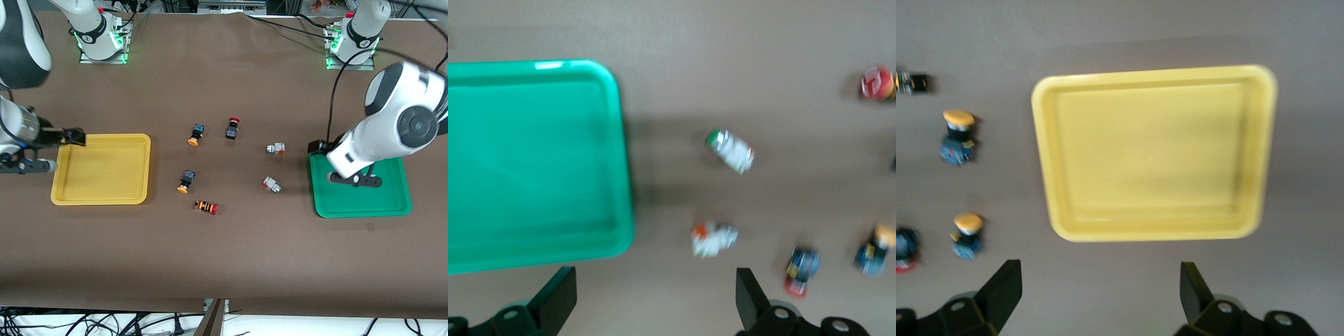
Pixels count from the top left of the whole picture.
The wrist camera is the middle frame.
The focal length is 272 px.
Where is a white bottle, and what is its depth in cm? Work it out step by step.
Pixel: (713, 240)
Endpoints: (691, 240), (737, 237)
Apparent size = √((737 − 691)² + (240 − 237)²) = 46 px
Actual size ≈ 7.3 cm
Depth = focal length × actual size ÷ apparent size = 272 × 7.3 ÷ 46 = 43.2 cm
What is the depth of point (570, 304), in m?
0.143
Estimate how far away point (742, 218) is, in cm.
43.2
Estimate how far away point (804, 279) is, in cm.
45.2
